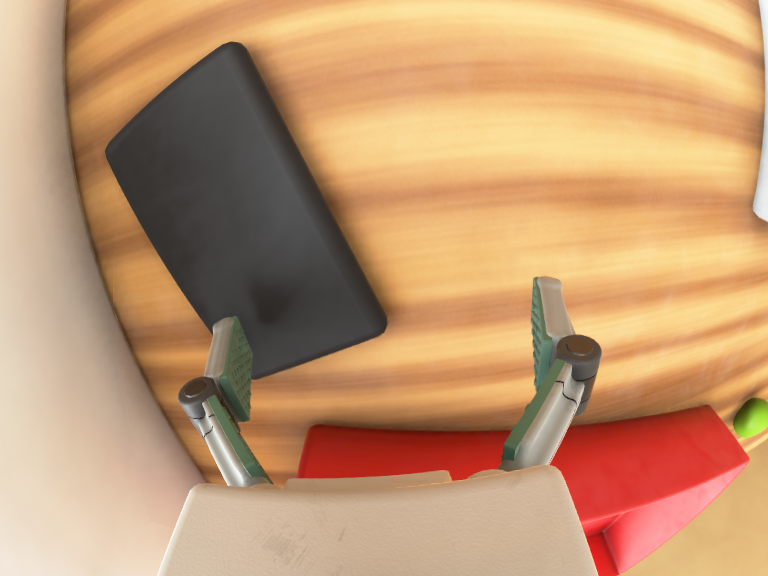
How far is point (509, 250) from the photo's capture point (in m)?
0.176

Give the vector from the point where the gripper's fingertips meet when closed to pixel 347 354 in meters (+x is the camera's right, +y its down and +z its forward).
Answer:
(-0.022, 0.026, 0.050)

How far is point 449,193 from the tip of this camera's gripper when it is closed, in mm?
69

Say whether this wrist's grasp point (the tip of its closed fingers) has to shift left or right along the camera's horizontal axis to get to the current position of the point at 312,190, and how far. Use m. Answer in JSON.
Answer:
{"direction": "left", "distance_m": 0.032}

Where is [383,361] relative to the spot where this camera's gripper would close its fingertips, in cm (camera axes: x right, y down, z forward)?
(0.0, 3.1, 5.2)

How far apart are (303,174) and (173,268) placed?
0.090 meters

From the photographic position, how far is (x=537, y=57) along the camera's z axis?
0.427ft

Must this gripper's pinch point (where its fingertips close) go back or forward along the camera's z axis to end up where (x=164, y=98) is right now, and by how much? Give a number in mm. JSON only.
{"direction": "back", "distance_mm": 34}

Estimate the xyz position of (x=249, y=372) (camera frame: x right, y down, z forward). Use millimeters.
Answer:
(-62, 39, 147)

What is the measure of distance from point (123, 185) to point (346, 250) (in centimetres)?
12.8

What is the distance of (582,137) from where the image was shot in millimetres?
147

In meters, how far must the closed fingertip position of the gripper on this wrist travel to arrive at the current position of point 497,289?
0.071

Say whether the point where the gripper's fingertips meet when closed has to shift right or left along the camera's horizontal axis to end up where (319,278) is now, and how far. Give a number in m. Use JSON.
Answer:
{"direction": "left", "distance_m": 0.031}

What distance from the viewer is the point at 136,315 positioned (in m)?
0.199

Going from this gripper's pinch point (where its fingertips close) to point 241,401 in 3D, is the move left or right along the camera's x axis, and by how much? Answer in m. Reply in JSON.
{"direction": "left", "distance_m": 0.056}

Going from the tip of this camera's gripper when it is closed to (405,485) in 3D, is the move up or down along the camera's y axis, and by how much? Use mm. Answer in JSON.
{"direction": "down", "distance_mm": 24}

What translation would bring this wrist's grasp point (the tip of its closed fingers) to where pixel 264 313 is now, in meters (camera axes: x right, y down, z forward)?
(-0.063, -0.001, 0.017)

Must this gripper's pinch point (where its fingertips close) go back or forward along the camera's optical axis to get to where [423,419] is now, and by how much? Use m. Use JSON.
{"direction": "forward", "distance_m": 0.076}

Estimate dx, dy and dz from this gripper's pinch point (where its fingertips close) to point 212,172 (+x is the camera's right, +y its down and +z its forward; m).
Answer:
(-0.080, -0.068, -0.017)

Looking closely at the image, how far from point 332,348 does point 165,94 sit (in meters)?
0.158
